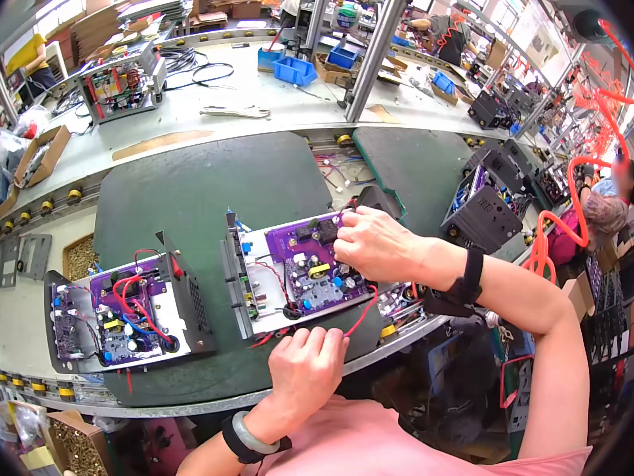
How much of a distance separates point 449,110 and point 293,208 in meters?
1.112

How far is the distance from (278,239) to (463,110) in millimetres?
1441

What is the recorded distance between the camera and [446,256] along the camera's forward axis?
0.243 metres

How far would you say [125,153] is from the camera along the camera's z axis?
49.9 centimetres

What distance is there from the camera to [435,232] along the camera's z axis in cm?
57.3

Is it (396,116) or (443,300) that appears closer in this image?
(443,300)

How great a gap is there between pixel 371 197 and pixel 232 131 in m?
0.468

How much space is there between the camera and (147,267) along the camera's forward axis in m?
0.277

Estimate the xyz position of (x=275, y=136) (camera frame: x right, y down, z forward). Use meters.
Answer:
(-0.114, -0.283, 0.626)

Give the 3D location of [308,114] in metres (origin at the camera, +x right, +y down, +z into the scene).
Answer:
(-0.023, -0.394, 0.705)

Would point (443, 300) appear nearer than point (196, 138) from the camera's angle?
Yes

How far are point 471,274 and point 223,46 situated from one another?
1.599 m

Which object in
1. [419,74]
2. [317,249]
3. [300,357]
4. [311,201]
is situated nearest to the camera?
[300,357]

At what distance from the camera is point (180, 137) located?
0.564 metres

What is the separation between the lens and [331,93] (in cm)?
79.1

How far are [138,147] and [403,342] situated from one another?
0.844m

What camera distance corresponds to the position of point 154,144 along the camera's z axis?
53.6 centimetres

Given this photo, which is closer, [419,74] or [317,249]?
[317,249]

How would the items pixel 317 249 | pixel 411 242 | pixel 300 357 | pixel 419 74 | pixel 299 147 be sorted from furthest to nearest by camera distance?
pixel 419 74 → pixel 299 147 → pixel 317 249 → pixel 411 242 → pixel 300 357

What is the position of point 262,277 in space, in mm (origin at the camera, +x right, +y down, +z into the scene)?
(-77, 57, 338)

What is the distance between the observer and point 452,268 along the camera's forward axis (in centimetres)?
23.4

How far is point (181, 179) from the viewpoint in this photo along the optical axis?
19.70 inches

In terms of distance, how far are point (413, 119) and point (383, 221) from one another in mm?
787
